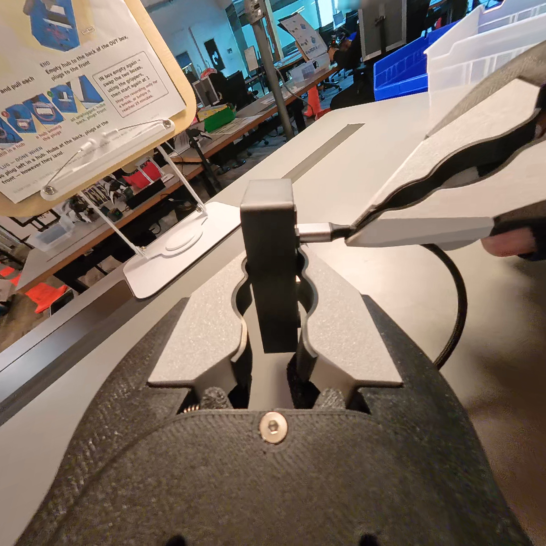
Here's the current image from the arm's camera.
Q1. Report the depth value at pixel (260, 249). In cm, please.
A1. 10.8 centimeters.

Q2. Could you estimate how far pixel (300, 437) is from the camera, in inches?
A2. 1.9 inches.

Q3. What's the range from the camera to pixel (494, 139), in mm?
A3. 104 millimeters.

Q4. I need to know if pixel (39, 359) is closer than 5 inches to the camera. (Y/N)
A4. N.

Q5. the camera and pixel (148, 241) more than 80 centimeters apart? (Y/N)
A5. Y.

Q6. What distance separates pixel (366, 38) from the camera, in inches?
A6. 53.8 inches.

